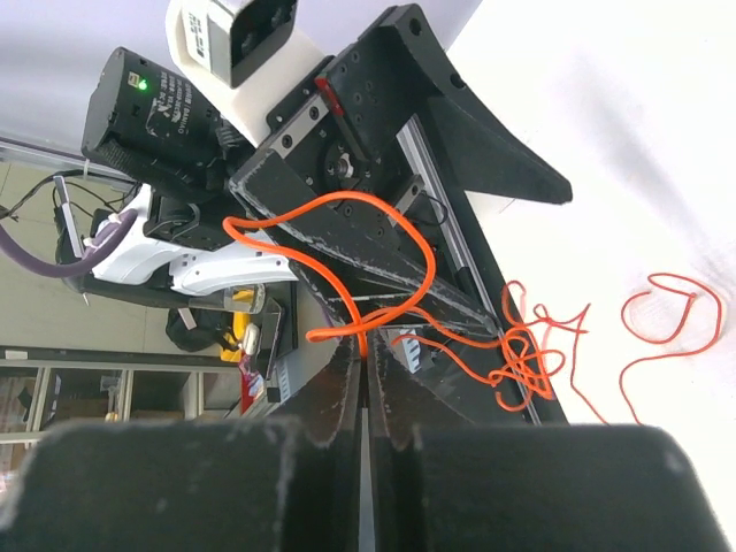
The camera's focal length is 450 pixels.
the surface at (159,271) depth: 0.488 m
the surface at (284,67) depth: 0.193 m
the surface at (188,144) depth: 0.229 m
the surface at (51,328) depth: 2.250 m
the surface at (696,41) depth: 0.318 m
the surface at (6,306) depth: 2.171 m
